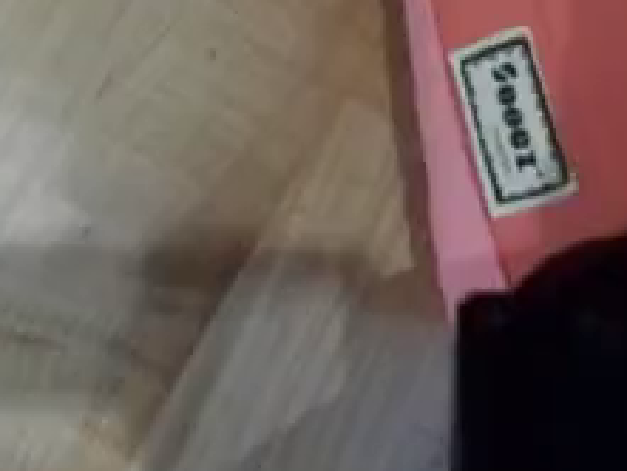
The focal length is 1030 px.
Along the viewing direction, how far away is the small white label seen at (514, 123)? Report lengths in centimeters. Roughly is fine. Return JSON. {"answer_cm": 21}
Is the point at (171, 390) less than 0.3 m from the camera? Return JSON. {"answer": true}
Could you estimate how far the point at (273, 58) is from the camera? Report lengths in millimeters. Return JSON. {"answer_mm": 248}
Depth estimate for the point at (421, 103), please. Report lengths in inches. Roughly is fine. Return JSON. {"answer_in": 9}
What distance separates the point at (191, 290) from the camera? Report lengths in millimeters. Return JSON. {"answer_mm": 237}
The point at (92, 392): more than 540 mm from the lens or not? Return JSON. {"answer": false}
